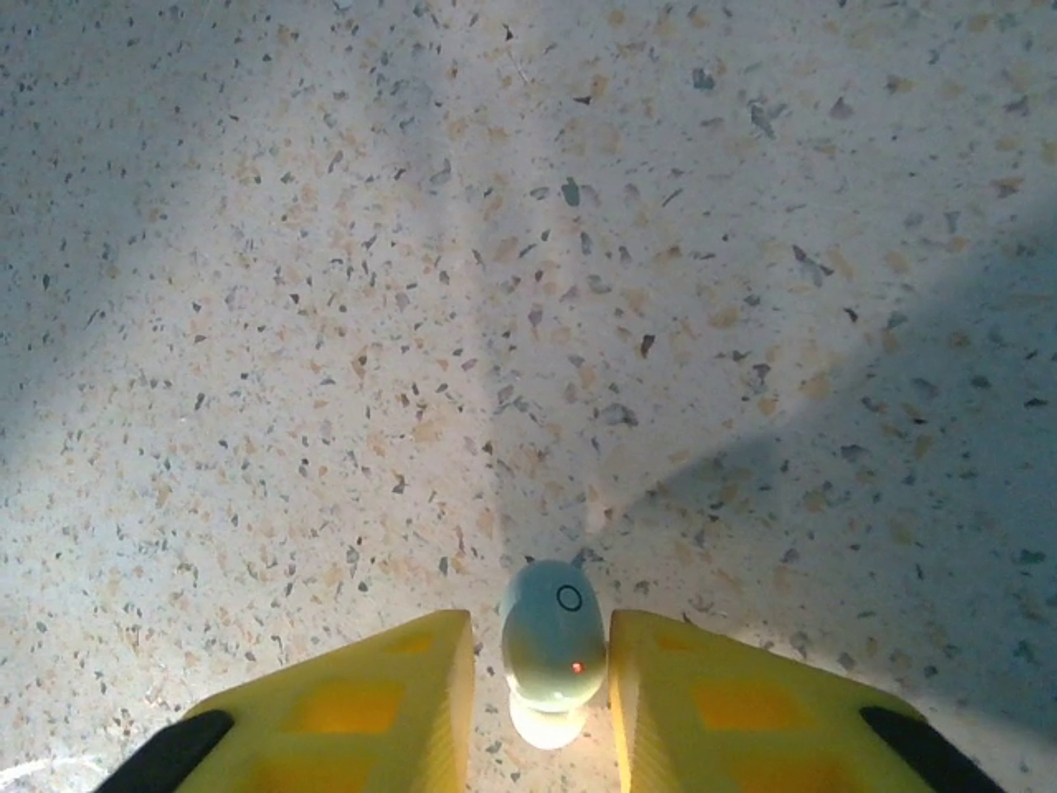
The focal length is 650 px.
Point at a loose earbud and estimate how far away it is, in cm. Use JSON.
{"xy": [554, 636], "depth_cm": 8.9}
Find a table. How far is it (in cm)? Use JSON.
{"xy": [497, 246], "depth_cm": 11.5}
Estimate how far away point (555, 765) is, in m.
0.105
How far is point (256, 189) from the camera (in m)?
0.142
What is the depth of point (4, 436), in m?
0.181
